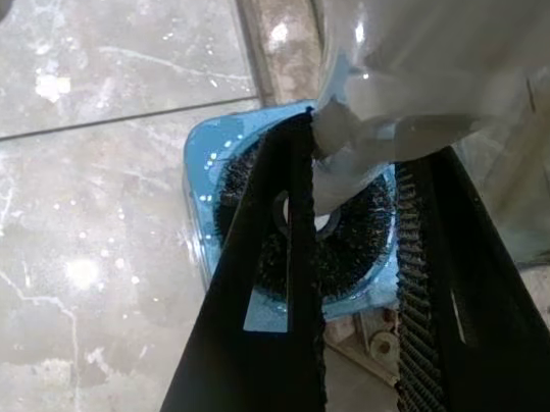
What distance separates pixel (179, 62) from pixel (149, 338), in inches?
Around 7.7 inches, point to point.
Report the point-to-point distance between pixel (192, 106) and pixel (144, 357). (Unit: inches)
My estimate is 7.0 inches.
how far away is pixel (160, 216) from pixel (8, 377)
(Unit: inches)
5.7 inches
please estimate depth for pixel (179, 62)
(Unit: inches)
Looks like 18.8 inches.
I'd like the distance from the camera to pixel (192, 106). (Unit: inches)
18.8 inches from the camera.
